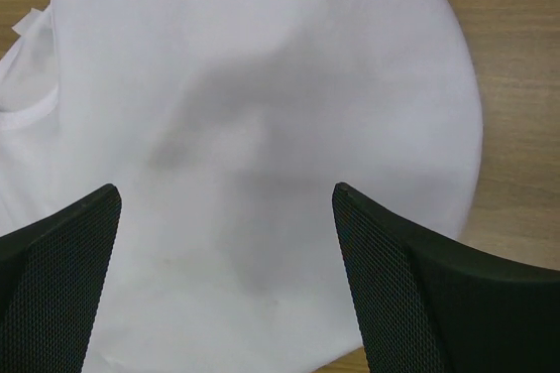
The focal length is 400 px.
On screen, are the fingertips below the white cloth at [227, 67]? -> yes
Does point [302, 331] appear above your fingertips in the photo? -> no
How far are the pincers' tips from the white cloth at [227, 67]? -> about 7.5 centimeters
